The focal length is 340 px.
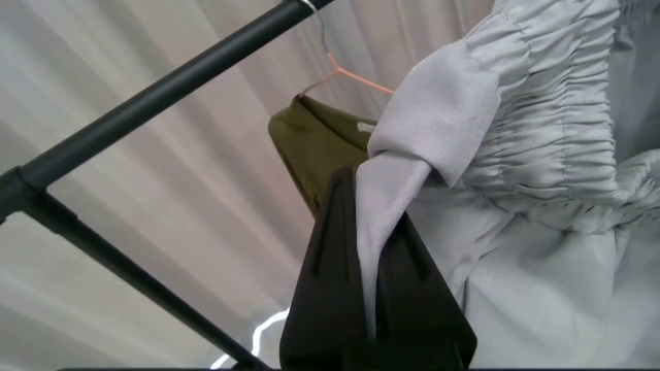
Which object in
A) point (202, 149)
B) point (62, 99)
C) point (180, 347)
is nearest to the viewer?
point (62, 99)

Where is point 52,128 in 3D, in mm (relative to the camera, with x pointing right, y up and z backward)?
(-692, 145, -827)

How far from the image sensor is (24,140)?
2.669 ft

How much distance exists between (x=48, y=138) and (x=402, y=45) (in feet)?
3.590

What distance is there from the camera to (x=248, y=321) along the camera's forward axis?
1437mm

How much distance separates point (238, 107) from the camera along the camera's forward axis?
103.0cm

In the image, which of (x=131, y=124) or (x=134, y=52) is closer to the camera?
(x=131, y=124)

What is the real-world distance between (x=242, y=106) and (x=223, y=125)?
0.274ft

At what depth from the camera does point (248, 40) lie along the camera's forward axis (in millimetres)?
378

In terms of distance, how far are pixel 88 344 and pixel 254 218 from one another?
0.697 metres

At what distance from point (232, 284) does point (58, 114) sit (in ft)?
2.639

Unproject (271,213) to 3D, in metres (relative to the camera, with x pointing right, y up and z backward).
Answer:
(-0.211, -0.102, -1.247)

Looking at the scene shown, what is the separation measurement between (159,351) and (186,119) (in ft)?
2.955

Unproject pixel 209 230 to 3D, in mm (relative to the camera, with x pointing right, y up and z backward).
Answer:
(-414, -154, -1167)

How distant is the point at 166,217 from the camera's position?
1.078 metres

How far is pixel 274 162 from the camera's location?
1169mm

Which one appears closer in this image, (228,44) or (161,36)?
(228,44)

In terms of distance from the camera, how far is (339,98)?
1152 mm

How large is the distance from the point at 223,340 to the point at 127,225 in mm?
727

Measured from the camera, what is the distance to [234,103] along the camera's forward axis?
101.9 cm

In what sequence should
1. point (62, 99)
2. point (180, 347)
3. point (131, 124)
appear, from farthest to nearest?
point (180, 347)
point (62, 99)
point (131, 124)

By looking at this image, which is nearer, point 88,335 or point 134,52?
point 134,52

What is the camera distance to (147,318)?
1160mm
